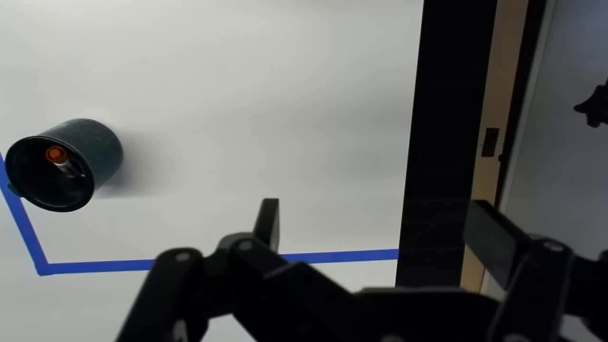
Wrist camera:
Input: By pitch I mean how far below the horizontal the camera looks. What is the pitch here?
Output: 65°
